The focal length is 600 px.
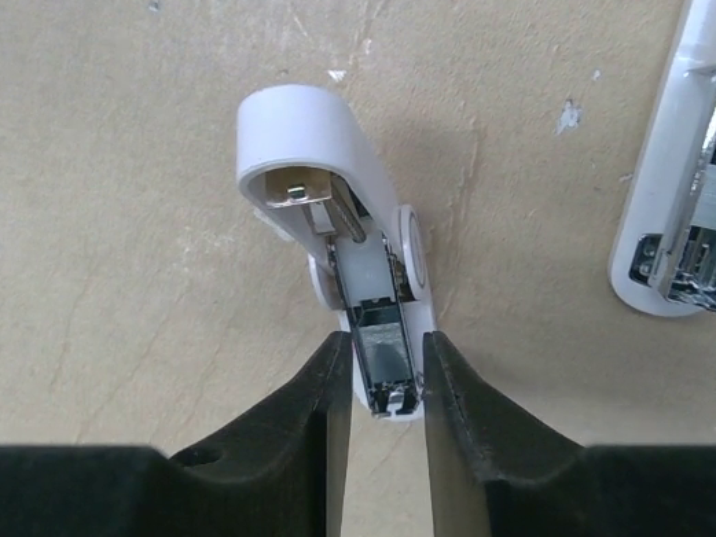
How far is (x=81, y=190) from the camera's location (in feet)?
0.625

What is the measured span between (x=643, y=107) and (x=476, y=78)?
0.147 feet

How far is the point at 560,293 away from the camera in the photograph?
0.170 metres

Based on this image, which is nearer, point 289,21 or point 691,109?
point 691,109

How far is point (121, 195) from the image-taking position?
0.618ft

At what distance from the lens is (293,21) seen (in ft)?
0.543

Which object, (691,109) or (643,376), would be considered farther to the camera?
(643,376)

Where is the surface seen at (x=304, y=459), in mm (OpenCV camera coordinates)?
(-7, 24, 75)

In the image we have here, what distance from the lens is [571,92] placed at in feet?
0.513

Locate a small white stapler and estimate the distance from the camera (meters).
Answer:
(329, 177), 0.110 meters

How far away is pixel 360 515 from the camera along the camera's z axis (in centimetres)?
20.3

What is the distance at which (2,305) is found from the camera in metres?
0.207

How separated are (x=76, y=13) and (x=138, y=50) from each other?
0.068 ft

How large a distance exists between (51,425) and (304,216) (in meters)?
0.146

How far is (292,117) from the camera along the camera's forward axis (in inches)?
4.08

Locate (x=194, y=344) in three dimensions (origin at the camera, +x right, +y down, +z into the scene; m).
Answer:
(-0.053, 0.025, 0.197)

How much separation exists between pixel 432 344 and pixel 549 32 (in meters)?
0.088
